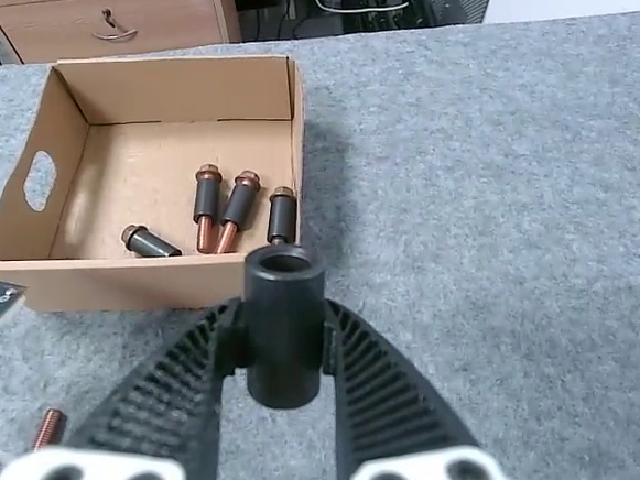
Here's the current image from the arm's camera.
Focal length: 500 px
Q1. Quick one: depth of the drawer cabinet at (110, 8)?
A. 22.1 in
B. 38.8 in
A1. B.

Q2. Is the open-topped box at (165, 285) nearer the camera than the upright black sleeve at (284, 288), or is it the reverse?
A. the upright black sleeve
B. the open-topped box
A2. A.

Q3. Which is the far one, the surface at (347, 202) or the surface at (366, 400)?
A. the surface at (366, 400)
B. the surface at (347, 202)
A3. B.

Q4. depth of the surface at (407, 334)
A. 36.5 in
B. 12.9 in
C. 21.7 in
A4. B.

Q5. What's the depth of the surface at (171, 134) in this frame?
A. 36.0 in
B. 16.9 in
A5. B.

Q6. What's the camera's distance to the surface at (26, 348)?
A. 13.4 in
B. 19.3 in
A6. A.

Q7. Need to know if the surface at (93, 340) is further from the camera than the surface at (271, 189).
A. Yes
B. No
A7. B.

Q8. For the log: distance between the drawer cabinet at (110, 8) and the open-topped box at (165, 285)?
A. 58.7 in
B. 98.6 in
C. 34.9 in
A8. C.

